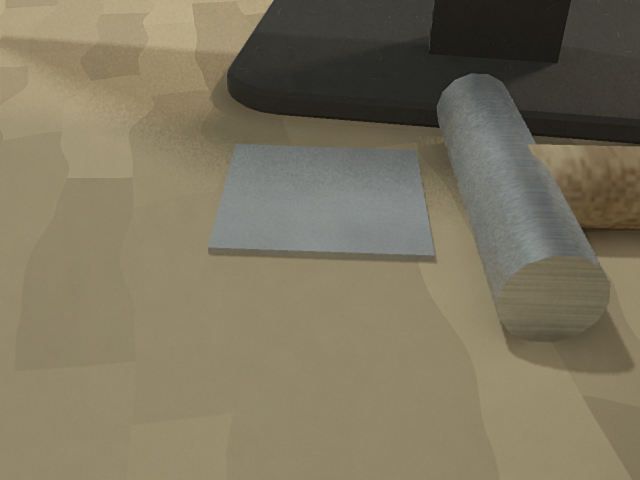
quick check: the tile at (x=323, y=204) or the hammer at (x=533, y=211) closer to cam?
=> The hammer
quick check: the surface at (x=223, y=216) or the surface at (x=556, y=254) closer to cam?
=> The surface at (x=556, y=254)
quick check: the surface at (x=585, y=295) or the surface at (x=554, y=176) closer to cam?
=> The surface at (x=585, y=295)
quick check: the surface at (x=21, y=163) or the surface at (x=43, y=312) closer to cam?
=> The surface at (x=43, y=312)
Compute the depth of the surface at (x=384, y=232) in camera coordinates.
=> 21.7 cm
